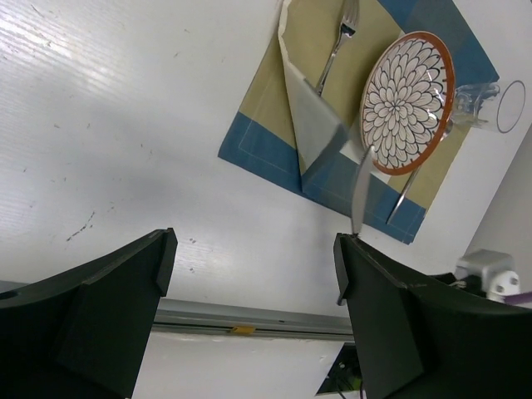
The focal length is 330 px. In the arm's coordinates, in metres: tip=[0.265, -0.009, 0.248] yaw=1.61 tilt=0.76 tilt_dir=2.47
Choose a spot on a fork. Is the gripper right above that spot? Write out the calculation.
Fork: pixel (352, 25)
Spot straight below the gripper: (142, 154)
Gap right in the image ~ 0.272 m
Gap up in the image ~ 0.144 m
Image right, in the arm's axes = (cos(yaw), sin(yaw)) = (cos(1.61), sin(1.61)) = (-0.039, 0.999)
Image up, in the arm's axes = (-sin(yaw), cos(yaw)) = (-0.999, -0.039)
Move = gap right * image right + gap up * image up = 0.272 * (-0.039, 0.999) + 0.144 * (-0.999, -0.039) = (-0.154, 0.266) m
Goal = tip + move = (0.265, -0.009) + (-0.154, 0.266) = (0.111, 0.257) m
Distance to move = sqrt((-0.154)**2 + 0.266**2) = 0.307 m
Lined up (within 0.02 m)? 0.307 >= 0.02, so no
